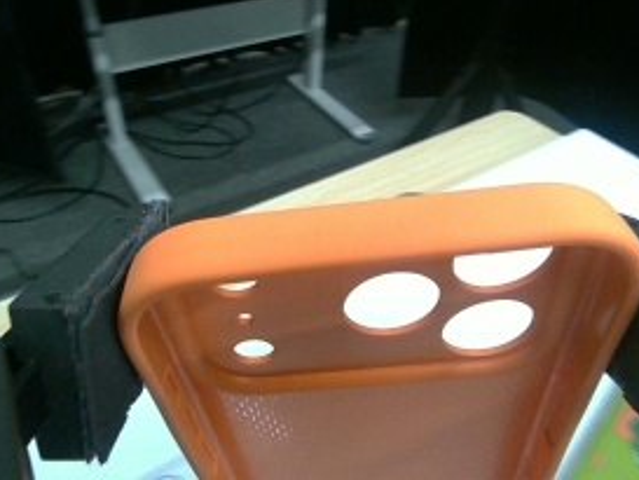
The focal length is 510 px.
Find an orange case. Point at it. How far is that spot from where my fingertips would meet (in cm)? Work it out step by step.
Where the fingertips would meet: pixel (363, 232), depth ≈ 11.4 cm
Orange case: pixel (370, 403), depth ≈ 9.6 cm
Ahead = object depth - fingertip depth = 9.6 - 11.4 = -1.8 cm
Right of the fingertips ≈ 0.0 cm
Down from the fingertips ≈ 3.1 cm
Total distance = √(ahead² + right² + down²) = √((-1.8)² + 0.0² + 3.1²) = 3.6 cm
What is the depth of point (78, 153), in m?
1.639
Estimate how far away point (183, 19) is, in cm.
158.7
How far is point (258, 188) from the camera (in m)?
1.559
